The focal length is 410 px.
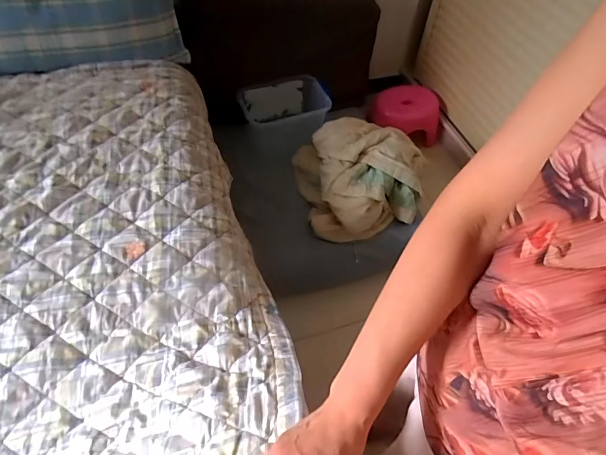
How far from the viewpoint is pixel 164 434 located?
1.843 feet

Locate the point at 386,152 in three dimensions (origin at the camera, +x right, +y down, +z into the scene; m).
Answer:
(0.270, -0.244, 1.334)

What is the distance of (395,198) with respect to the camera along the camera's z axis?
1.333 m

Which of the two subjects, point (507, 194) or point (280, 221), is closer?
point (507, 194)

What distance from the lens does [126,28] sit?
1.035m

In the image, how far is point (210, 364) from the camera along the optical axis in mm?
670

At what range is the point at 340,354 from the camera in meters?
1.221

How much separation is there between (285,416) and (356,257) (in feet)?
2.614

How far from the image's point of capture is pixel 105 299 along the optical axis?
77.0 centimetres

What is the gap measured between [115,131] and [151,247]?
0.343 metres

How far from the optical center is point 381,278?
1295 mm

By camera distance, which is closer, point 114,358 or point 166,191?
point 114,358

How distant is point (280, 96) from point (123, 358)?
3.430 feet

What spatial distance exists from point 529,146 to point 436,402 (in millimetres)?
262

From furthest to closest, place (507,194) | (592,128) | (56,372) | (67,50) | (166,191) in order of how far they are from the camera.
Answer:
(67,50), (166,191), (56,372), (507,194), (592,128)

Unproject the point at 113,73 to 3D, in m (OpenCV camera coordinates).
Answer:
(-0.504, -0.409, 1.094)

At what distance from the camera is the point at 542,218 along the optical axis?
11.33 inches

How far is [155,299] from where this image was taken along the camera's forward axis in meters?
0.770

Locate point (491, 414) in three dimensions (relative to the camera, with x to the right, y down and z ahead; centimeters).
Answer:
(15.9, 15.8, 34.9)

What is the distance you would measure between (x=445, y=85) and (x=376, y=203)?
54.8cm

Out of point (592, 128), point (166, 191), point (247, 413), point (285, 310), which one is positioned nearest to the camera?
point (592, 128)

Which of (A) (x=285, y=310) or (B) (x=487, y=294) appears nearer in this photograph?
(B) (x=487, y=294)

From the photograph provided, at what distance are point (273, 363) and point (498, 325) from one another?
38.2cm
